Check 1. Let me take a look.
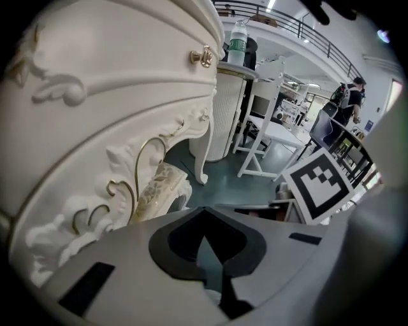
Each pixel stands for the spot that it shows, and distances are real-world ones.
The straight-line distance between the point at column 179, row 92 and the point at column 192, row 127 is 7.3 centimeters.
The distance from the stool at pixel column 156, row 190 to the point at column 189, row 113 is 18.8 centimeters.
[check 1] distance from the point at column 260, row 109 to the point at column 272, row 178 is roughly 68.0 centimeters
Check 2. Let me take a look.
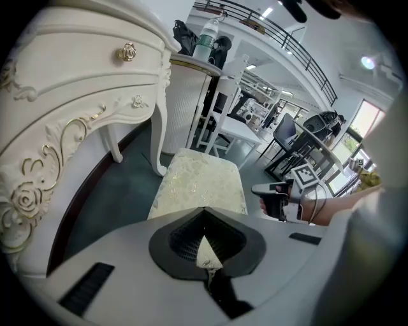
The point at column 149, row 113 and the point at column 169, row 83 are 18.5 centimeters apart.
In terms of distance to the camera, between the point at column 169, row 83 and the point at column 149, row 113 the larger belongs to the point at column 169, row 83.
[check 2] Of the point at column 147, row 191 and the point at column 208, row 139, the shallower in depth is the point at column 147, row 191.
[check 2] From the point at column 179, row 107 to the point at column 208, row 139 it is 61.2 centimeters.
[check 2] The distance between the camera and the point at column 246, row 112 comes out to 256.9 centimeters.
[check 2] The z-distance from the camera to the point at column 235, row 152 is 131.5 centimeters.
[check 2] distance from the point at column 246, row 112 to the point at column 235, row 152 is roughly 205.2 centimeters
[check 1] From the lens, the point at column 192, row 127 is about 17.2 centimeters away.
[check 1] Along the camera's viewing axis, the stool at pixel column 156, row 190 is 21.8 centimeters out.
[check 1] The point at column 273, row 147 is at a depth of 126.9 centimeters.
